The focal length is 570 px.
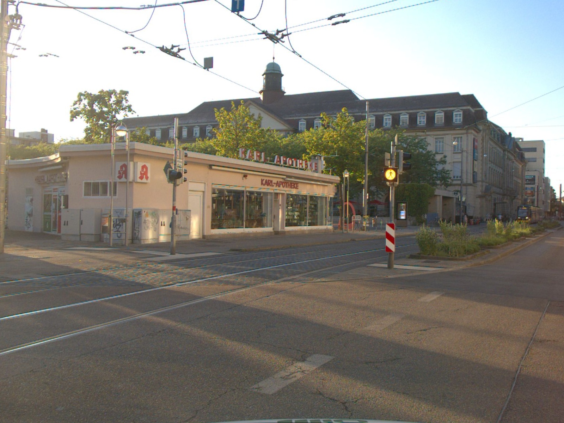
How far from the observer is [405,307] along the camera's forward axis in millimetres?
8754

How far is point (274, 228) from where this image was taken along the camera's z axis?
36.2 m

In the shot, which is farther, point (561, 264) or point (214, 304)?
point (561, 264)

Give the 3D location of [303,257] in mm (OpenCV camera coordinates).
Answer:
(689, 1371, 18000)

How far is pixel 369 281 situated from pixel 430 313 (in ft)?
11.8

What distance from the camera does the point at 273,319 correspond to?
24.5 ft

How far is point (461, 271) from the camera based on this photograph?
14165mm

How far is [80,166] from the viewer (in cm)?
2546

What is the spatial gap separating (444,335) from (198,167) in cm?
2217

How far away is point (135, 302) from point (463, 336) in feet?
15.5

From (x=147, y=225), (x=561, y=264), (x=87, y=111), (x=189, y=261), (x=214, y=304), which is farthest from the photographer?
(x=87, y=111)

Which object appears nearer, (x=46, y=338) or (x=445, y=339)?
(x=46, y=338)

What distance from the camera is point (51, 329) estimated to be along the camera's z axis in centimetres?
670

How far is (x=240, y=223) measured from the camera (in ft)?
104

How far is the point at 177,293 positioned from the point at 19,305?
7.90 feet

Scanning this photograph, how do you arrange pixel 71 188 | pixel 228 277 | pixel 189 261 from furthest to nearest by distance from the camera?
pixel 71 188
pixel 189 261
pixel 228 277

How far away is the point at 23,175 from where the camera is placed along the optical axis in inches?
1335

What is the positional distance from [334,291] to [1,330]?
18.1 feet

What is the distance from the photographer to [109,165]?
24.7 metres

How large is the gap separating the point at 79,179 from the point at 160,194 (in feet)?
12.0

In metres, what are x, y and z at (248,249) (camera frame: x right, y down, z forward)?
(-1.23, 1.34, 20.97)

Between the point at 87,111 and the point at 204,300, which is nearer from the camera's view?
the point at 204,300

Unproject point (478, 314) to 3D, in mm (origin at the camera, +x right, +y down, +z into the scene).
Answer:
(2913, 1459, 8391)
